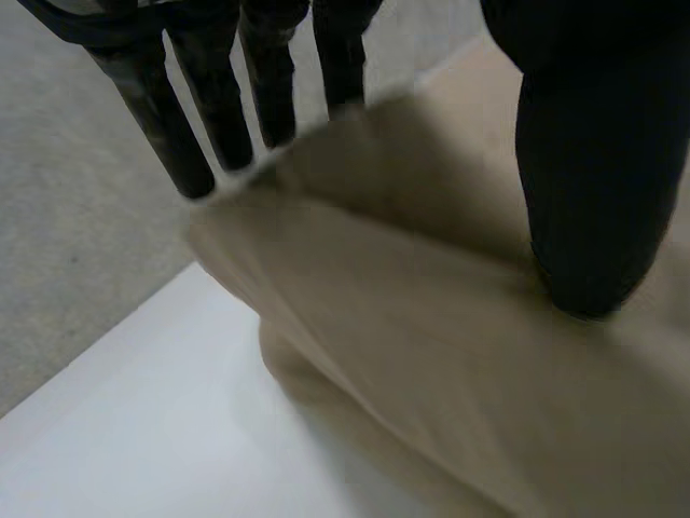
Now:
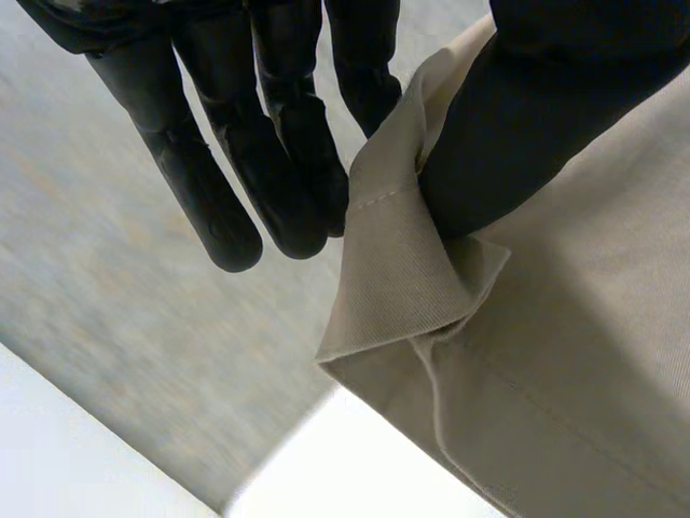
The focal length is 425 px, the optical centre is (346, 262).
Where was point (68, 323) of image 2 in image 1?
out of view
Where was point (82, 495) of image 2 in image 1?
out of view
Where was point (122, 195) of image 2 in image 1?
out of view
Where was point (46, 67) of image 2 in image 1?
out of view
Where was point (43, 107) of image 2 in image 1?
out of view
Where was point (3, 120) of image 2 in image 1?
out of view
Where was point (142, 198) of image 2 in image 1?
out of view
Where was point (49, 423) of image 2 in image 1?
out of view
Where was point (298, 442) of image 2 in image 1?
[21, 416]
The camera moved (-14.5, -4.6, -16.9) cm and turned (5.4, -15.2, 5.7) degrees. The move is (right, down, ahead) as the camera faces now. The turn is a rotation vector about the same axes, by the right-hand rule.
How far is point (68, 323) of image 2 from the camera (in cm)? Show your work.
Match in image 1: out of view, so can't triangulate
Estimated depth ≈ 68.0 cm
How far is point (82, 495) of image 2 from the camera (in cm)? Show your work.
Match in image 1: out of view, so can't triangulate
Estimated depth ≈ 54.1 cm
